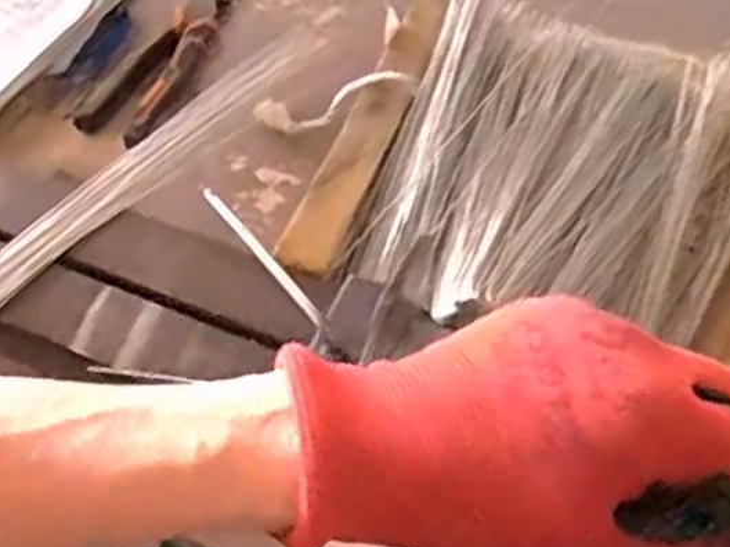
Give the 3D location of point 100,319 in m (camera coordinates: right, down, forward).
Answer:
(-0.145, 0.025, 0.536)

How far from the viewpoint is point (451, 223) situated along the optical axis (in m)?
0.572

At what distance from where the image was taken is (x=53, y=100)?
69.4 cm

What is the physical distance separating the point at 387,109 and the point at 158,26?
0.211m

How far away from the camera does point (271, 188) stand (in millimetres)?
652

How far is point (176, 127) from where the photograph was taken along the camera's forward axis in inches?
24.42

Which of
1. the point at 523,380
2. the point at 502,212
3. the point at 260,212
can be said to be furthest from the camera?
the point at 260,212

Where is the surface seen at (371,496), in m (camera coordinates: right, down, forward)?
(0.001, 0.062, 0.282)

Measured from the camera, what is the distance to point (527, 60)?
2.125 feet

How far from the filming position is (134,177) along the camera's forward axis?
589mm

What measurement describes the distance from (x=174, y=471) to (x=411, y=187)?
0.328 metres

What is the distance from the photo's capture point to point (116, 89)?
0.688 m

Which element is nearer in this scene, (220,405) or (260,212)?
(220,405)

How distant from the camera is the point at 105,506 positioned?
0.288 meters

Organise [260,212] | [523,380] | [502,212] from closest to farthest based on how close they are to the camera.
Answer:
[523,380] → [502,212] → [260,212]

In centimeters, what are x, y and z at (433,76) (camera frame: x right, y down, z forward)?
(4.0, -11.9, 62.0)

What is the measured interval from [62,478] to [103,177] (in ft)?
1.077

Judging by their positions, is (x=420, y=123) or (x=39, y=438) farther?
(x=420, y=123)

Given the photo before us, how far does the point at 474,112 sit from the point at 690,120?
128 millimetres

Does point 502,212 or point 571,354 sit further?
point 502,212

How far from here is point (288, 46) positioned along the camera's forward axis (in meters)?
0.686

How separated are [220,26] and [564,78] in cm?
24.9

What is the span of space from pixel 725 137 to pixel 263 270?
0.948 feet
